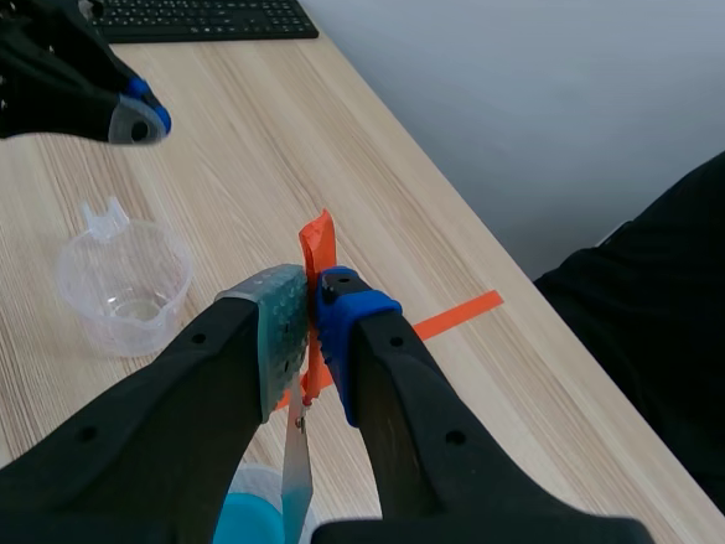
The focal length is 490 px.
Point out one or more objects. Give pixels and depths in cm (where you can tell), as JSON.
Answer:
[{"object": "blue liquid", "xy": [252, 532], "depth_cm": 33.9}, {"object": "scissors", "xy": [296, 472]}, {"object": "keyboard", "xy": [171, 13], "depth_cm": 68.3}, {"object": "orange tag", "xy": [316, 247], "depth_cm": 12.5}]

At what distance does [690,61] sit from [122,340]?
95.1cm

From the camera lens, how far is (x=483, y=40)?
844mm

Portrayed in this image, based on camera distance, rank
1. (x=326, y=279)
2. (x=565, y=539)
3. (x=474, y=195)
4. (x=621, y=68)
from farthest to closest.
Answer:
(x=474, y=195), (x=621, y=68), (x=326, y=279), (x=565, y=539)

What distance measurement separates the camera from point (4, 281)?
1.338ft

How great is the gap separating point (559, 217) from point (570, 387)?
2.131ft

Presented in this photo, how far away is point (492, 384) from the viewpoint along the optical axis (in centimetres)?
51.3

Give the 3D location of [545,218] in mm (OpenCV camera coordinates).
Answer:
(422, -123, 1117)

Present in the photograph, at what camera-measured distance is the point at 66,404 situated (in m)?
0.370

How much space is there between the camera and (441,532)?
4.4cm

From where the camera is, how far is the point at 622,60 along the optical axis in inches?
32.68

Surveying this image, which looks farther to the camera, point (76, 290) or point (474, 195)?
point (474, 195)

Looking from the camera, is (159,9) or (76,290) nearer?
(76,290)

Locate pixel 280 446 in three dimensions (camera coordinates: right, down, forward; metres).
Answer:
(-0.069, 0.147, 0.405)

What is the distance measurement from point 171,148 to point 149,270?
0.658 ft

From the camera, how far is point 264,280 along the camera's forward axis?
114 mm

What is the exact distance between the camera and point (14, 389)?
0.364m

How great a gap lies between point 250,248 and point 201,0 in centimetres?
45.3
